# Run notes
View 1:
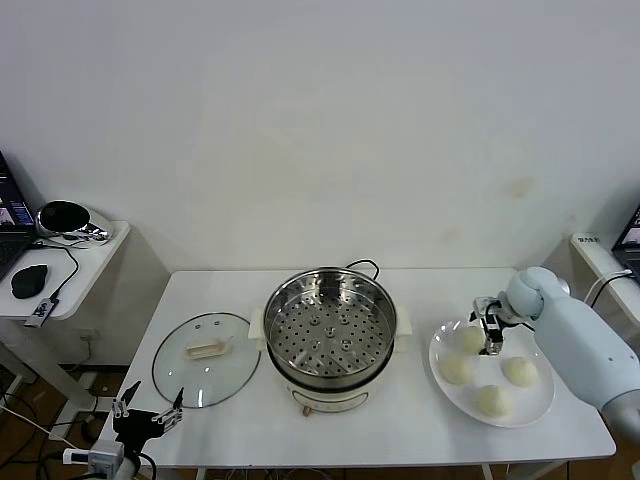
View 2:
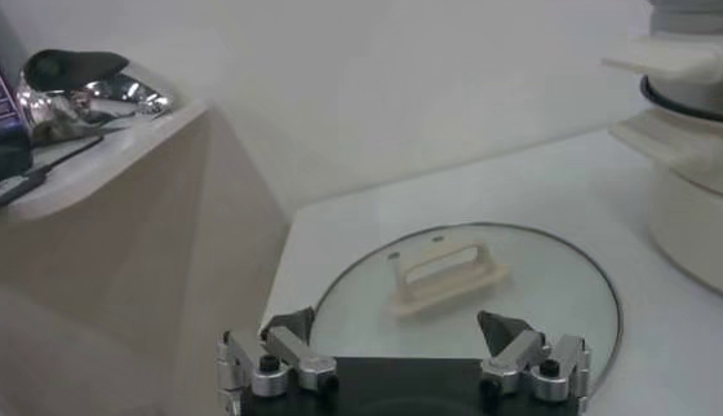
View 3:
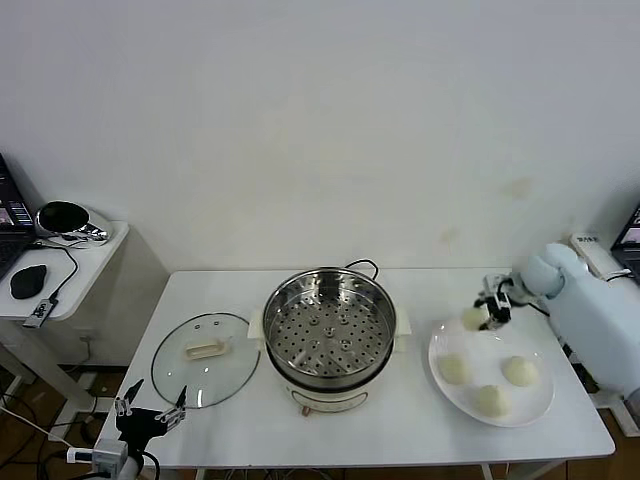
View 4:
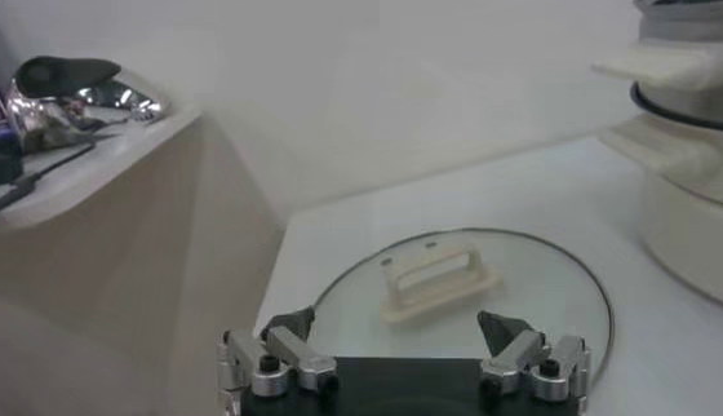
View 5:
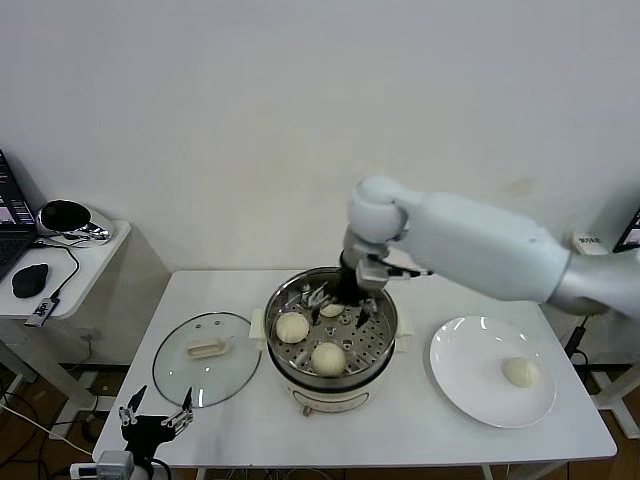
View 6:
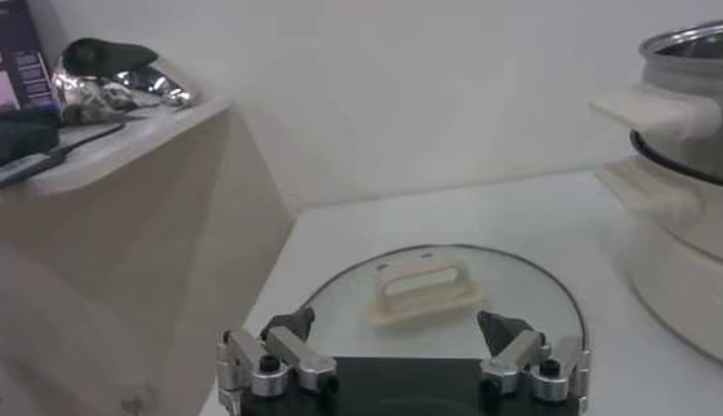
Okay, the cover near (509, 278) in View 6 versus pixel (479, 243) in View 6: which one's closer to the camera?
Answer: cover near (509, 278) in View 6
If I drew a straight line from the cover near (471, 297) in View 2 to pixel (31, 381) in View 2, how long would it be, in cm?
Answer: 94.0
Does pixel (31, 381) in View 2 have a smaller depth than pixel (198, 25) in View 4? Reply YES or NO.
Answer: NO
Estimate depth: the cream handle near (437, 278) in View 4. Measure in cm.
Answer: 38.4
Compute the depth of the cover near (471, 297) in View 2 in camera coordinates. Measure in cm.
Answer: 39.9
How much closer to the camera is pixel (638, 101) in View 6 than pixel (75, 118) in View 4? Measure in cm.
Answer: 27.3
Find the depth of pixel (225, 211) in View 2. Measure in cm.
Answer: 70.6
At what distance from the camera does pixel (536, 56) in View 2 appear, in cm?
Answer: 59.7
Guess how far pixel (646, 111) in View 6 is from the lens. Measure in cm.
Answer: 27.0
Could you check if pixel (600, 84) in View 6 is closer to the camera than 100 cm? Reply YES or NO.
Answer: YES
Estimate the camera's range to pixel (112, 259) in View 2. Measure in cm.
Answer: 74.5
